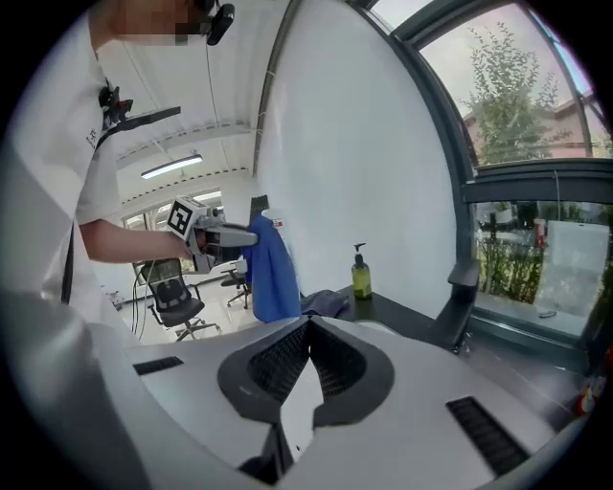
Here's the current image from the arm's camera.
Q1. The surface at (315, 204) and the surface at (292, 130): distance in cm? Tell me briefly.
A1. My estimate is 69.0 centimeters.

Q2. The surface at (304, 139) and the surface at (293, 165): distance in cm? Tell me briefly.
A2. My estimate is 30.4 centimeters.

Q3. The surface at (269, 294) and the surface at (222, 300): distance in cm? Tell me briefly.
A3. My estimate is 266.0 centimeters.

Q4. Estimate the camera's range to the surface at (292, 130). In cm, please. Tell me briefly.
A4. Estimated at 100.2 centimeters.

